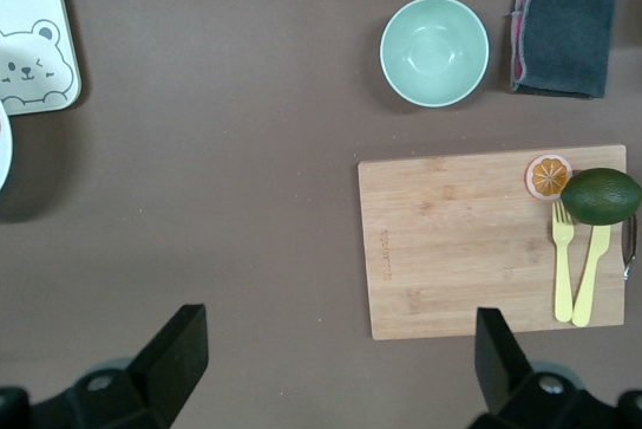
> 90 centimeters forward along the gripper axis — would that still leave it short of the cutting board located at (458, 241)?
No.
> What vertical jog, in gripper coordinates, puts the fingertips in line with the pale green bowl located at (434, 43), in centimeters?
Up by 14.4 centimeters.
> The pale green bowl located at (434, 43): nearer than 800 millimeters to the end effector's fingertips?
Yes.
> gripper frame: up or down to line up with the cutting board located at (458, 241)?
Down.
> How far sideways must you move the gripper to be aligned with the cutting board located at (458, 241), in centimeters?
Right by 11.9 centimeters.
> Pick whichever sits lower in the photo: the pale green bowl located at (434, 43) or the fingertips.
The fingertips.
